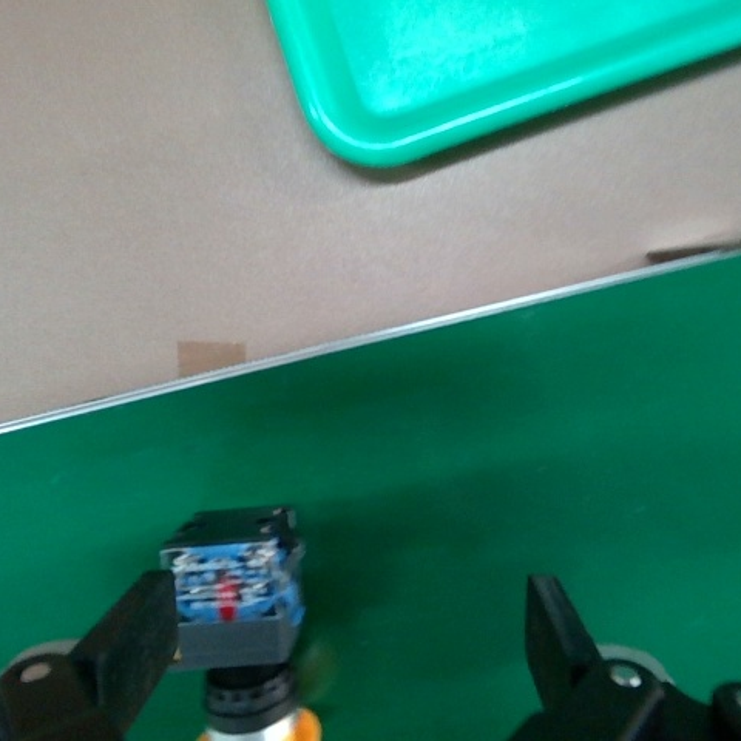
The green tray at (516,77): left or right of the hand?

right

How far must I push the gripper forward so the fingertips line up with the green tray at (516,77)? Give it in cm.

8 centimetres

